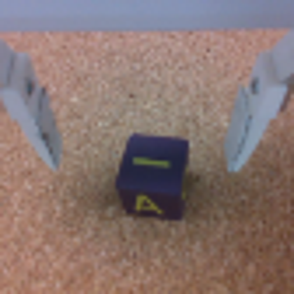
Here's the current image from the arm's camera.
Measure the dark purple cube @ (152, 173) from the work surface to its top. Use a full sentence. The dark purple cube @ (152, 173) rises 3.6 cm from the work surface.
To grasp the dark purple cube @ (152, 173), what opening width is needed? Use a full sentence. The breadth of the dark purple cube @ (152, 173) is about 3.0 cm.
